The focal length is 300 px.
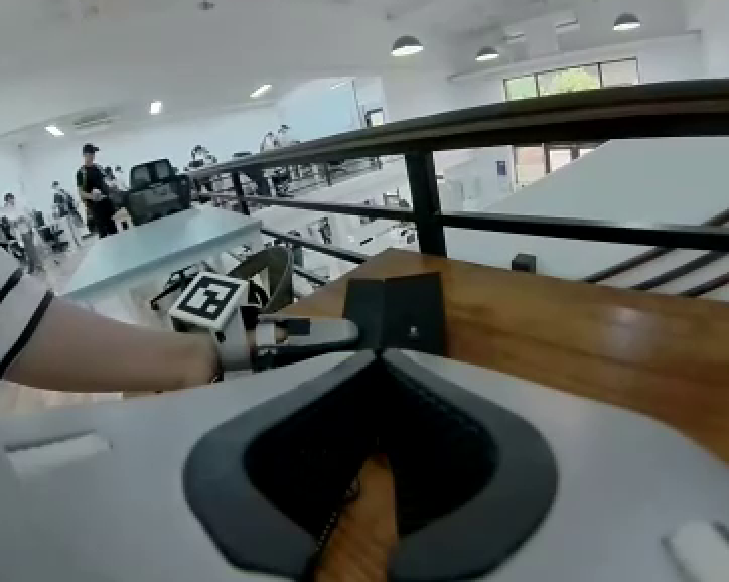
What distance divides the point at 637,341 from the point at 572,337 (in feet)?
0.320

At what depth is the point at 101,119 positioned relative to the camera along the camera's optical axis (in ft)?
13.546

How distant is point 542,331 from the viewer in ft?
1.474

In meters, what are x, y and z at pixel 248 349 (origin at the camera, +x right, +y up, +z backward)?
(-0.117, -0.062, -0.312)

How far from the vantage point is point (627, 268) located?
4.851ft

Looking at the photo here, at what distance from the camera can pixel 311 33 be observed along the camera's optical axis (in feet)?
14.280

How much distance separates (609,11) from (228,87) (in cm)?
753.5

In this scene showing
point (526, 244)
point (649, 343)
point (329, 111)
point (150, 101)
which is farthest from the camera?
point (329, 111)

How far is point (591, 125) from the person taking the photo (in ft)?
1.220

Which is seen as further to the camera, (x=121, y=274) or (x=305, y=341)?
(x=121, y=274)

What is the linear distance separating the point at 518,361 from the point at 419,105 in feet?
22.596

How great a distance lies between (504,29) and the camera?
4627mm

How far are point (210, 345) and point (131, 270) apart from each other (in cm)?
116.9

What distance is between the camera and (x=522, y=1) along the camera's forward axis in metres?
3.746

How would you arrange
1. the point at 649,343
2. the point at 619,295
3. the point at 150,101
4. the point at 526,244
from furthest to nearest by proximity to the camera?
the point at 150,101 → the point at 526,244 → the point at 619,295 → the point at 649,343

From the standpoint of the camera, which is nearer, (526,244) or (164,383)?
(164,383)

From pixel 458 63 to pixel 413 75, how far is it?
1.346m

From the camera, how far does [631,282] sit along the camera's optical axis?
1.449m

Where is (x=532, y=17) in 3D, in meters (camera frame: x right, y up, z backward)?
(3.478, 5.356, -4.034)

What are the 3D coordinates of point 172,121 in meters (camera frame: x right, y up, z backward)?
(-3.814, 3.036, -4.763)

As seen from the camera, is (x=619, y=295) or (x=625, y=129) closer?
(x=625, y=129)

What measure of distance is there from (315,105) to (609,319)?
21.504 ft

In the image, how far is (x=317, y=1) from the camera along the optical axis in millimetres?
3981
